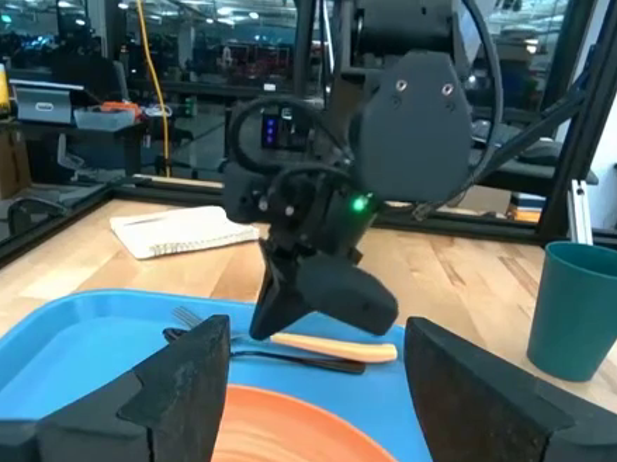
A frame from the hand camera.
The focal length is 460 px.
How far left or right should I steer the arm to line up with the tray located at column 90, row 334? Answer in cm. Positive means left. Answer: +18
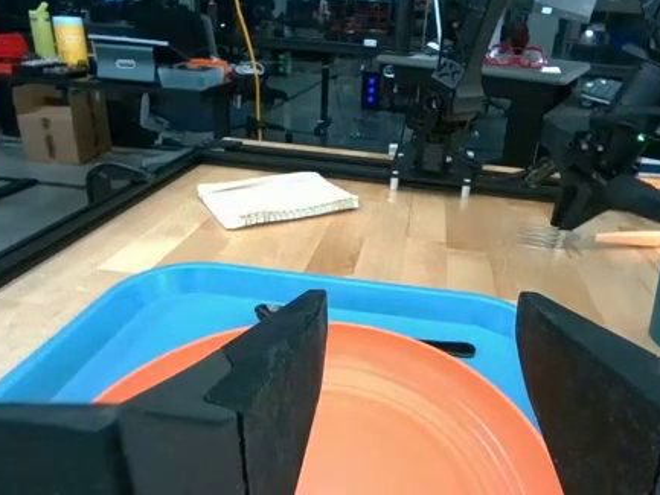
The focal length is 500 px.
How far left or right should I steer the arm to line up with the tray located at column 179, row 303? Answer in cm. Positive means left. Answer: +18
